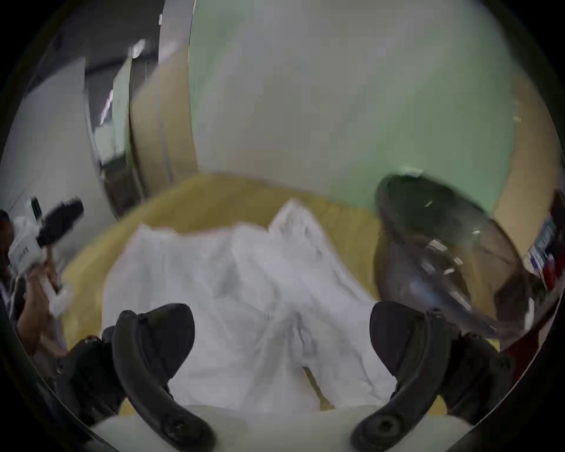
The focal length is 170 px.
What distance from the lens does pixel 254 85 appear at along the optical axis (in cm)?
44.1

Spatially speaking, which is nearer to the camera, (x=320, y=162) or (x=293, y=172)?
(x=320, y=162)

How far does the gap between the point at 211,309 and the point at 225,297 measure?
33 mm

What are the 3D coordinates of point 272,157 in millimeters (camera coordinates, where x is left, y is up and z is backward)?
(37, 250, -574)

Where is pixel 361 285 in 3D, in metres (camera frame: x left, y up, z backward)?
(-0.153, -0.115, -0.290)

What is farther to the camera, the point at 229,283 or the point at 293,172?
the point at 293,172

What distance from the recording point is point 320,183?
532mm

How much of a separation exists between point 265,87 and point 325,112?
226 millimetres

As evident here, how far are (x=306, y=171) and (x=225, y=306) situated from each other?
46.2cm

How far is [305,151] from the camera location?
0.501 m

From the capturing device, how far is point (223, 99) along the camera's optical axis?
0.530m

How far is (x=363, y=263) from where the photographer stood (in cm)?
33.0

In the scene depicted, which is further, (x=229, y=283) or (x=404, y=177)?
(x=404, y=177)

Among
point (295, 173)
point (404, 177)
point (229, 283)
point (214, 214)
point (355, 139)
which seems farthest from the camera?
point (295, 173)

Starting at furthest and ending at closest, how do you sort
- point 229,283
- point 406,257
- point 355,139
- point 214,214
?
1. point 214,214
2. point 355,139
3. point 229,283
4. point 406,257

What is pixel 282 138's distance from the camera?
20.17 inches

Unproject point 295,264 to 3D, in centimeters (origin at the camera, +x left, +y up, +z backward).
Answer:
(-2.4, -7.0, -30.3)

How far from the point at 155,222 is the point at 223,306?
42.6 centimetres

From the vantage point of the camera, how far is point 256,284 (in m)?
0.284

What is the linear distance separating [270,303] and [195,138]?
0.885 metres

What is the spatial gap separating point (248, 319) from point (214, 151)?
74.9cm

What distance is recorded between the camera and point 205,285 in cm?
27.9

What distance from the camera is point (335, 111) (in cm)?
38.2
